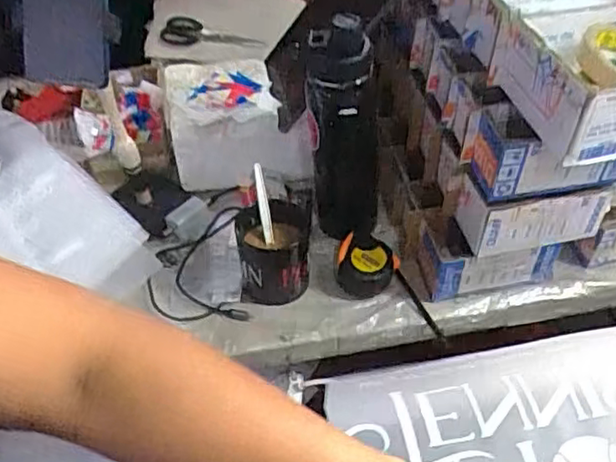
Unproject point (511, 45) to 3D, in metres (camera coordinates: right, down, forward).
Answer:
(0.191, -0.173, 0.579)

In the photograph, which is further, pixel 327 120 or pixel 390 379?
pixel 327 120

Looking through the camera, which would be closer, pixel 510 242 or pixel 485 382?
pixel 485 382

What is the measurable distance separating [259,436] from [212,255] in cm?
46.3

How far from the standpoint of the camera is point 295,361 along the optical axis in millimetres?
728

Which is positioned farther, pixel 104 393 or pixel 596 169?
pixel 596 169

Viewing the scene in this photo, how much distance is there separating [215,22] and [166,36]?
199 millimetres

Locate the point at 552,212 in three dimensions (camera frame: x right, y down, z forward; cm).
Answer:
(26.4, -2.1, 65.0)

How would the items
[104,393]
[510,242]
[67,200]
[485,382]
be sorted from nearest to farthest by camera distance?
[104,393] < [485,382] < [510,242] < [67,200]

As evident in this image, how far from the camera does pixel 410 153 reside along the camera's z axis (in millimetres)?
787

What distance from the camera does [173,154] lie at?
0.885 metres

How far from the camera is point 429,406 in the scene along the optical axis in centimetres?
49.9

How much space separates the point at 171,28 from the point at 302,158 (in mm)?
518

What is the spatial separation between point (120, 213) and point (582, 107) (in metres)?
0.529

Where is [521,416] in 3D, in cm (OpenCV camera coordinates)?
(17.4, 15.1, 48.1)

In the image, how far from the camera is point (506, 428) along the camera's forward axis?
475 millimetres

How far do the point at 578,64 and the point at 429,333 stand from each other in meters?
0.337

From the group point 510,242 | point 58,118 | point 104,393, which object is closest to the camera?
point 104,393

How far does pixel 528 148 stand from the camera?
57.5 cm

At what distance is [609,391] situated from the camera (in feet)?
1.605

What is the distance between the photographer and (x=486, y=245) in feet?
2.196

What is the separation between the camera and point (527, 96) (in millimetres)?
569

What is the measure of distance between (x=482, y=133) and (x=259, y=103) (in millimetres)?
328
